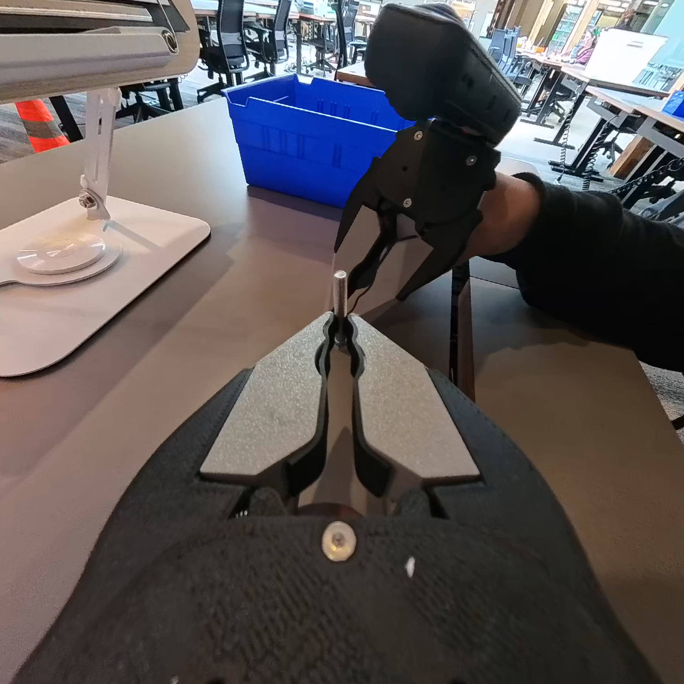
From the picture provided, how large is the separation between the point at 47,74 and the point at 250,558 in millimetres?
247

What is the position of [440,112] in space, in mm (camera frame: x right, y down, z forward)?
(42, -99, 123)

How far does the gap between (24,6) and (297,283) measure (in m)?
0.214

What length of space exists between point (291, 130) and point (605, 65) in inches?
193.20

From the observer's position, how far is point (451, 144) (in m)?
0.177

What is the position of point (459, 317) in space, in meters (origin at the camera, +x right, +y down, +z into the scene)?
(0.122, -0.026, 0.300)

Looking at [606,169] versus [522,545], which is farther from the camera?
[606,169]

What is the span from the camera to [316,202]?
403 millimetres

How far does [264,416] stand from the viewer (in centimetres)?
7.8

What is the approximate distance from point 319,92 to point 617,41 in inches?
187.82

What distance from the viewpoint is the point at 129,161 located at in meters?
0.414

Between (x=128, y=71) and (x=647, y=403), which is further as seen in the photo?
(x=647, y=403)

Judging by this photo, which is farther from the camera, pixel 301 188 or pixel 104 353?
pixel 301 188

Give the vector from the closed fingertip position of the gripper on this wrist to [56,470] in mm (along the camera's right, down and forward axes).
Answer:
(-156, 85, 4)

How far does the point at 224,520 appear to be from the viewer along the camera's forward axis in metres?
0.056

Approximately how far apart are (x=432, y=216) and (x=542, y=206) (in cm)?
10.2

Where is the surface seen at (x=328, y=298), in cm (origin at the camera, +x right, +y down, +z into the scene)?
(-1.2, -4.1, 27.4)

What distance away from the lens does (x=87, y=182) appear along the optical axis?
0.282 m

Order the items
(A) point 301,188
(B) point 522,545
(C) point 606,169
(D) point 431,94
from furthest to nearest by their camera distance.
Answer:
(C) point 606,169 → (A) point 301,188 → (D) point 431,94 → (B) point 522,545

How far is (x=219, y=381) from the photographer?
20.4 centimetres

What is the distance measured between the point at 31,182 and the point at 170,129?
0.266 metres

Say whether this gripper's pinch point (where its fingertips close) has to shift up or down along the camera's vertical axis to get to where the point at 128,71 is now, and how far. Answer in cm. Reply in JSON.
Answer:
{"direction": "up", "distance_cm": 16.6}

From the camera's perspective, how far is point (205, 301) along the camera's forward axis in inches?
9.98

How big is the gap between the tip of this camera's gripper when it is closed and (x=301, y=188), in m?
0.313

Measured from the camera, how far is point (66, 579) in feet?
0.426

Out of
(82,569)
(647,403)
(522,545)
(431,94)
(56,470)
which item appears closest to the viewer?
(522,545)

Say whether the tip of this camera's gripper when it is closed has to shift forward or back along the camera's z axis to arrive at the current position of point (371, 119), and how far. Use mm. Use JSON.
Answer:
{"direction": "forward", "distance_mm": 318}
